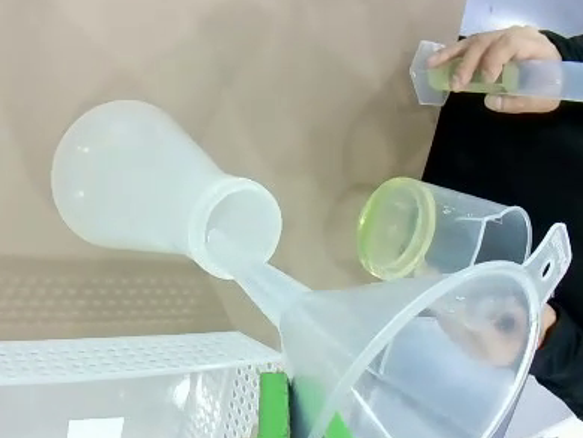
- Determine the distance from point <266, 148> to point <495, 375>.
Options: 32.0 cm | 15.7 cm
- 32.0 cm
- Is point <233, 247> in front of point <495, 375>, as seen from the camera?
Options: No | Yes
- No
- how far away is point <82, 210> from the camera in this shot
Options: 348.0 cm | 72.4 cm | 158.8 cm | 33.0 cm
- 33.0 cm
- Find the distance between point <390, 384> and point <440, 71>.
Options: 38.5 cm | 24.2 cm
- 38.5 cm
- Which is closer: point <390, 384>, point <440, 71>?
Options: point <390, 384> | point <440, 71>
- point <390, 384>
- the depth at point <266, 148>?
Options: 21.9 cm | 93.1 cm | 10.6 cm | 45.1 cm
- 45.1 cm
